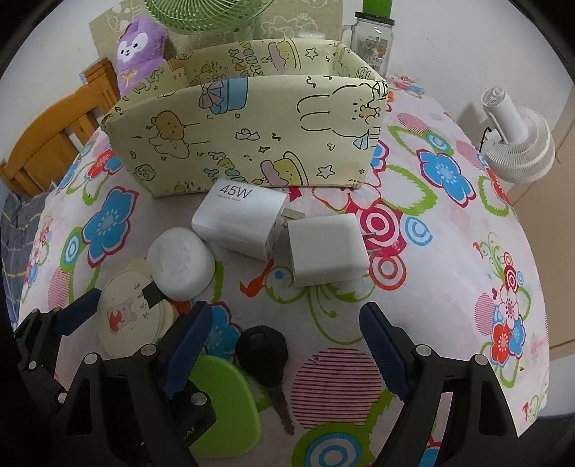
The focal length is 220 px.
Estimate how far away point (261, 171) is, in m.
0.155
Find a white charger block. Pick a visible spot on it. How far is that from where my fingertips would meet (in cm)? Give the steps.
Where the fingertips would meet: at (287, 307), depth ≈ 12.9 cm
White charger block: at (328, 247), depth ≈ 12.8 cm
Ahead = object depth − fingertip depth = 12.8 − 12.9 = -0.1 cm
Right of the fingertips ≈ 2.4 cm
Down from the fingertips ≈ -3.6 cm
Total distance = √(ahead² + right² + down²) = √((-0.1)² + 2.4² + (-3.6)²) = 4.3 cm
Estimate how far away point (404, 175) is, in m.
0.186
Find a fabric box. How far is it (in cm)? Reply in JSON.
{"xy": [270, 112], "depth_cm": 10.9}
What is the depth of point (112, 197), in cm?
19.1
